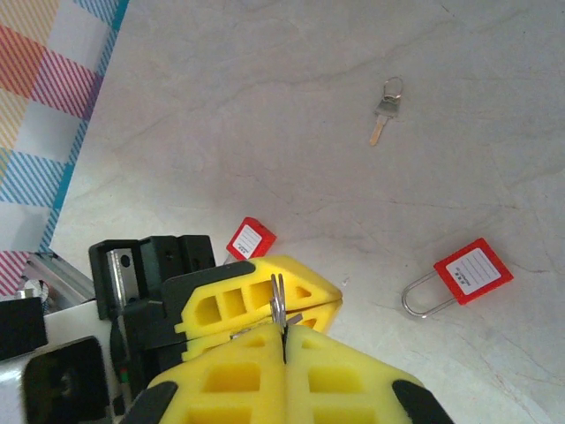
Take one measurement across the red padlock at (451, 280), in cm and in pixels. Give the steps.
Real size: about 3.7 cm
Edges: (442, 261), (464, 304)
Size in pixels = sqrt((464 - 442)^2 + (304 - 261)^2) = 48 px
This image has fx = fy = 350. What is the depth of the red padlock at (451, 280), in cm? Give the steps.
Depth = focal length * real size / size in pixels = 350 * 3.7 / 48 = 27.0 cm
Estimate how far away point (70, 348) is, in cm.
10.6
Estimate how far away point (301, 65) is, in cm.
40.3
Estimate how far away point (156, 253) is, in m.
0.170
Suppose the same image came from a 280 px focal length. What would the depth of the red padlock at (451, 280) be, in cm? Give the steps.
Depth = focal length * real size / size in pixels = 280 * 3.7 / 48 = 21.6 cm
